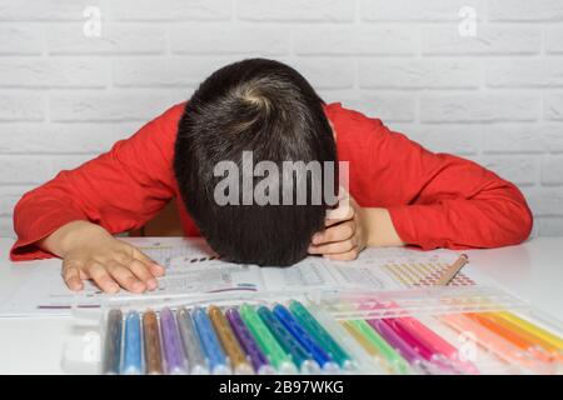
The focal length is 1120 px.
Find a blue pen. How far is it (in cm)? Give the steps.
Pixel: (210, 343)
Endpoints: (195, 308), (223, 374)
Apparent size = √((223 − 195)² + (374 − 308)²) = 72 px
True size ≈ 7.3 cm
Distance = focal length × true size ÷ apparent size = 1120 × 7.3 ÷ 72 = 113.6 cm
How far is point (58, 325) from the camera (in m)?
1.263
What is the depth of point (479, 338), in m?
1.185
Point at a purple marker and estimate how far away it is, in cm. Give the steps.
Pixel: (402, 346)
Endpoints: (372, 319), (434, 373)
Apparent size = √((434 − 372)² + (373 − 319)²) = 82 px
True size ≈ 8.4 cm
Distance = focal length × true size ÷ apparent size = 1120 × 8.4 ÷ 82 = 114.7 cm
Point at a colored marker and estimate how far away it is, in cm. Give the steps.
Pixel: (493, 343)
Endpoints: (441, 315), (546, 373)
Apparent size = √((546 − 441)² + (373 − 315)²) = 120 px
True size ≈ 12.5 cm
Distance = focal length × true size ÷ apparent size = 1120 × 12.5 ÷ 120 = 116.7 cm
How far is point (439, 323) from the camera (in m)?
1.239
